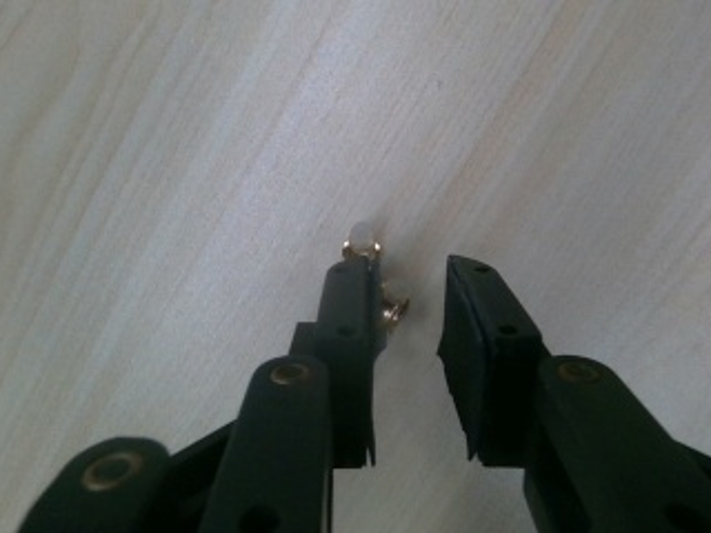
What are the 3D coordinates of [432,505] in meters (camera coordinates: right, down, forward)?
(0.020, 0.063, 0.125)

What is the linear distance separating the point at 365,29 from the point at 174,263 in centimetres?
7.4

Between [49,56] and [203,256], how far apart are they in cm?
6.1

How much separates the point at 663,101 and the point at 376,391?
101 millimetres

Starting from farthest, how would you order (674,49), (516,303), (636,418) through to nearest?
(674,49), (516,303), (636,418)

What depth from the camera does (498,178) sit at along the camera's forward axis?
11.8 cm

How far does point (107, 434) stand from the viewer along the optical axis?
126 millimetres

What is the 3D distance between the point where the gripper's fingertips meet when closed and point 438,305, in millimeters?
13

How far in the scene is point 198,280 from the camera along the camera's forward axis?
12.2cm

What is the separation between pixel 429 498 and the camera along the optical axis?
125 millimetres

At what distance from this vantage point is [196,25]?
117 mm

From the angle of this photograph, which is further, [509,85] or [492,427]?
[509,85]

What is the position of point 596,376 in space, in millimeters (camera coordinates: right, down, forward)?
(35, 16, 70)

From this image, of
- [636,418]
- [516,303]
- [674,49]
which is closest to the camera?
[636,418]

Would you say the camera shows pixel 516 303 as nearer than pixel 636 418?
No

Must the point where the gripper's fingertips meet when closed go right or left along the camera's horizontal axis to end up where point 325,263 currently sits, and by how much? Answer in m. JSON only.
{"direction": "left", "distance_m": 0.019}

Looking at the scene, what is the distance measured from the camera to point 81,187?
0.12 m

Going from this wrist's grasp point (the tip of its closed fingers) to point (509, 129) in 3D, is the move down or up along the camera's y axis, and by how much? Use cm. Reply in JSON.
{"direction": "up", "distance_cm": 4.1}

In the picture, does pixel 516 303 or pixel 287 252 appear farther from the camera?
pixel 287 252

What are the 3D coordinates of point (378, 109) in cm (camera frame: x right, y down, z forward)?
(0.6, -3.8, 11.8)

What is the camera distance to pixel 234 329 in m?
0.12

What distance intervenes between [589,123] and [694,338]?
0.199 ft

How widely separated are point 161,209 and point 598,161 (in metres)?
0.11

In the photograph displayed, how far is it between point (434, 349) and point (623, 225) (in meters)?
0.06

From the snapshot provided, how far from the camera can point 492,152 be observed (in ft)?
0.39

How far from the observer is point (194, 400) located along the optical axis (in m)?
0.12

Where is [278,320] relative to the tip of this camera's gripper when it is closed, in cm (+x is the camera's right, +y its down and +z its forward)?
(-3.1, 0.6, 0.9)
